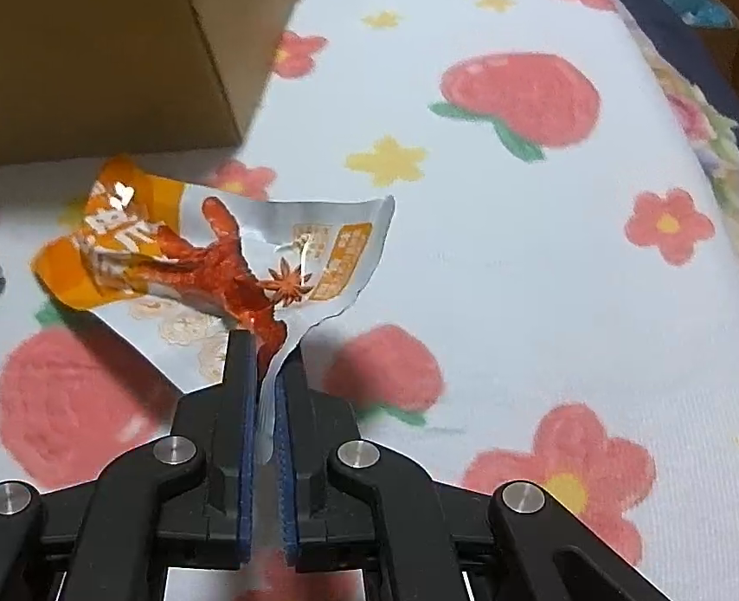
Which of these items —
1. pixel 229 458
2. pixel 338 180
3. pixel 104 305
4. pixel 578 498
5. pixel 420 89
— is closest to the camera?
pixel 229 458

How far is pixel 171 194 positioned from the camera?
0.165 metres

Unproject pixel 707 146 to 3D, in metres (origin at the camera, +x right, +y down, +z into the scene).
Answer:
(0.450, -0.169, 0.572)

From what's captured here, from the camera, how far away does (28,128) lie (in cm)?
22.2

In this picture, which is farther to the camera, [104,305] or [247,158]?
[247,158]

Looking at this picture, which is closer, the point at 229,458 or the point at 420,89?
the point at 229,458

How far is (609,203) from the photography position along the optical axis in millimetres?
187

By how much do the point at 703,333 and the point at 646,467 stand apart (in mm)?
48

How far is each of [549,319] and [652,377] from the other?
0.130 feet

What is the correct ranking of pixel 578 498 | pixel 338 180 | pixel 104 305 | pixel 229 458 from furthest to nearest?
pixel 338 180 > pixel 104 305 > pixel 578 498 > pixel 229 458

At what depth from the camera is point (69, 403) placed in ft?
0.536

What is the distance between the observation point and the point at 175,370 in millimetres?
140

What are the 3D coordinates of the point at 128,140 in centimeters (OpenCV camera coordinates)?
(-11.5, -7.5, 22.8)

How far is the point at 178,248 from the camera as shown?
158 millimetres

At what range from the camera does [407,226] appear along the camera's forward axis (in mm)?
194

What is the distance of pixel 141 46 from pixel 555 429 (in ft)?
0.670

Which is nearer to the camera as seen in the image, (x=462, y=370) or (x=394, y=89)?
(x=462, y=370)

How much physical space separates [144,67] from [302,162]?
0.079 m

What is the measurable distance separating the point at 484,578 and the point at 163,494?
0.051 meters

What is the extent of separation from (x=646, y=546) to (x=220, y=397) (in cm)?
12.1

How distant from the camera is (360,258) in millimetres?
137

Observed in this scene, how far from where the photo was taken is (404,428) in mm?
153

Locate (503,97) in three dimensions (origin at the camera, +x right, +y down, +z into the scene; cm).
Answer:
(6.5, -9.0, 23.0)
